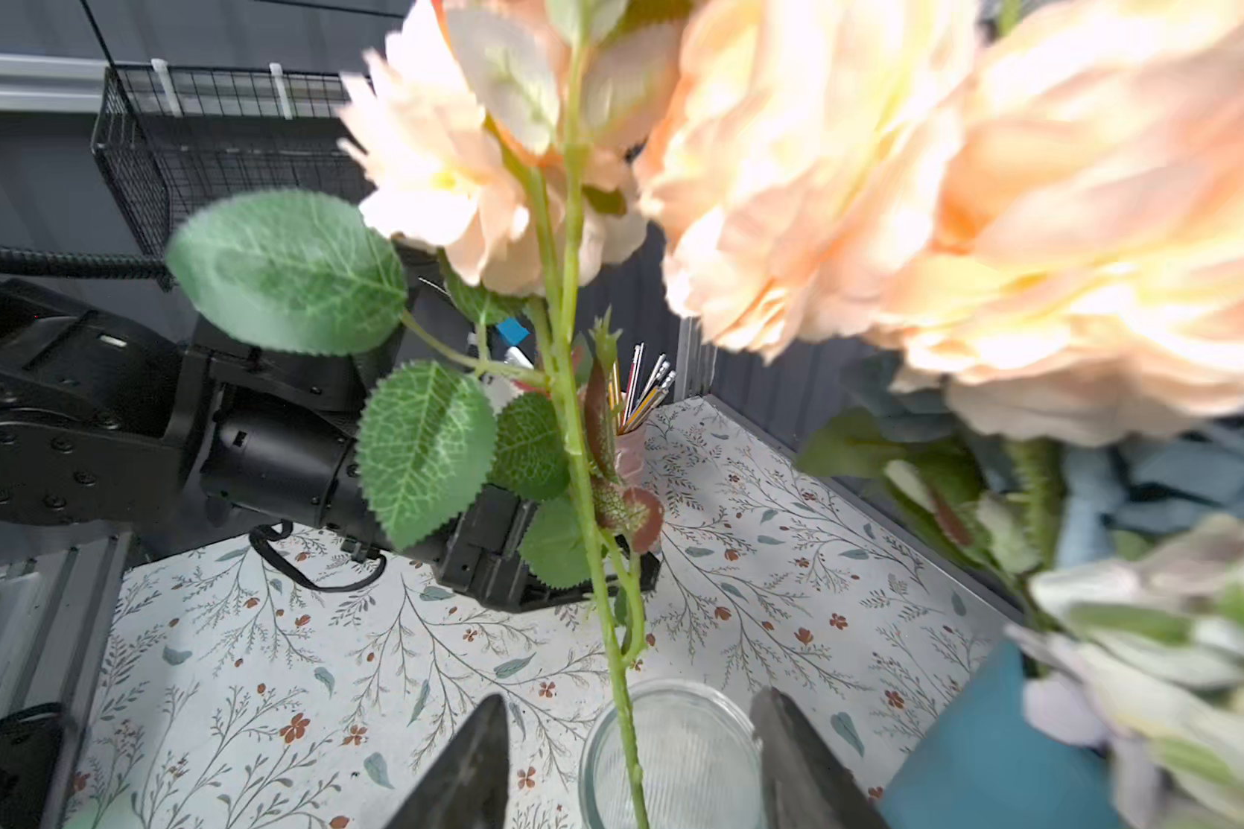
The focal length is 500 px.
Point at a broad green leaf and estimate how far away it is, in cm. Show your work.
Pixel: (280, 265)
Endpoints: (279, 350), (293, 191)
Size in pixels = sqrt((293 - 279)^2 + (350 - 191)^2) = 160 px
Physical size: about 3.4 cm
Distance = focal length * physical size / size in pixels = 500 * 3.4 / 160 = 10.6 cm
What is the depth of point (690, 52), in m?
0.09
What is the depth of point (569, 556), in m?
0.17
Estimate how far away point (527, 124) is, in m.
0.10
